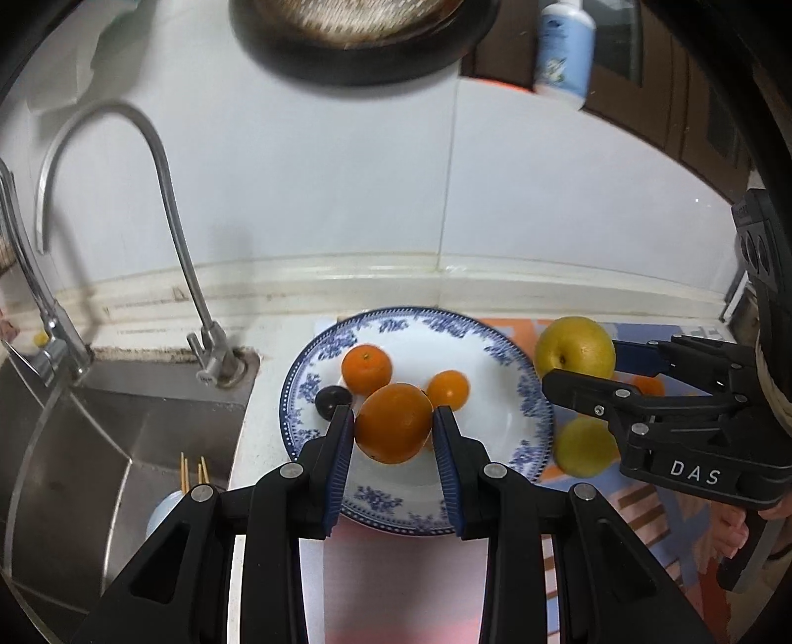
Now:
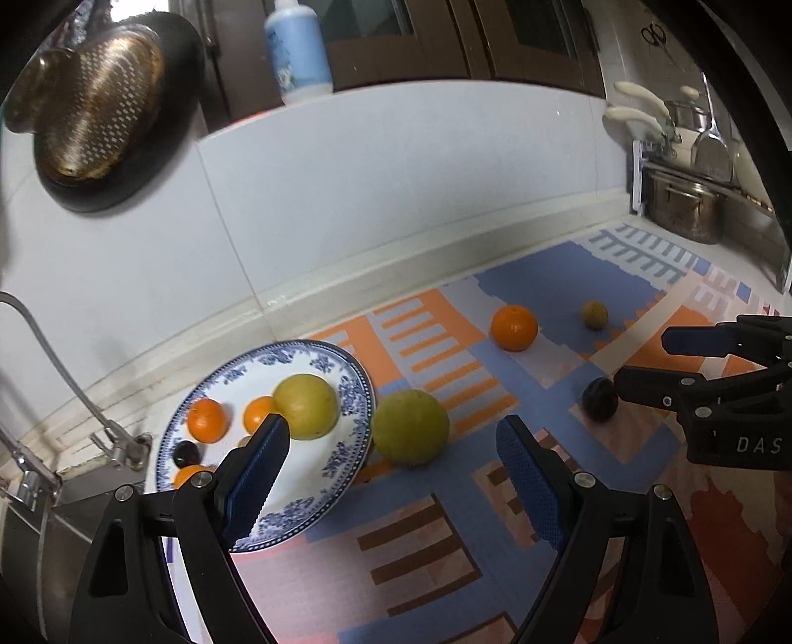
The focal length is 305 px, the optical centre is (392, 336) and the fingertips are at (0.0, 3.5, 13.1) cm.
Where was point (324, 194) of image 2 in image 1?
[543, 196]
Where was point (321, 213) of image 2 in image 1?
[533, 212]
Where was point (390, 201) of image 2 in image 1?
[584, 230]
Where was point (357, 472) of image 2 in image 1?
[542, 473]
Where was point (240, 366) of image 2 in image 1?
[401, 319]
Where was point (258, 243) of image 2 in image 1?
[469, 209]
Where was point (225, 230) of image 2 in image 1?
[446, 178]
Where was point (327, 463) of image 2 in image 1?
[512, 458]
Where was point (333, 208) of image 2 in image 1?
[543, 213]
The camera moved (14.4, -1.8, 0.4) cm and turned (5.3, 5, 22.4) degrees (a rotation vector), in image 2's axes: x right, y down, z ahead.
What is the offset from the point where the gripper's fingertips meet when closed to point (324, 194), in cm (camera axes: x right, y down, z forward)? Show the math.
Same point in image 1: (543, 196)
Lens distortion: too large to triangulate
Depth: about 28.8 cm
Right of the camera: about -7.0 cm
Down from the camera: about -14.9 cm
From the fingertips = (right, down, depth) - fingertips = (-7.0, -14.9, 28.8) - (0.0, 3.5, 13.1) = (-7.0, -18.4, 15.7) cm
Between the fingers? no
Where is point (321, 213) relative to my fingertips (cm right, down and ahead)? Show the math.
Same point in image 1: (533, 212)
Lens distortion: too large to triangulate
Depth: about 29.8 cm
Right of the camera: about -7.5 cm
Down from the camera: about -13.0 cm
From the fingertips = (right, down, depth) - fingertips = (-7.5, -13.0, 29.8) - (0.0, 3.5, 13.1) = (-7.5, -16.5, 16.7) cm
Between the fingers? no
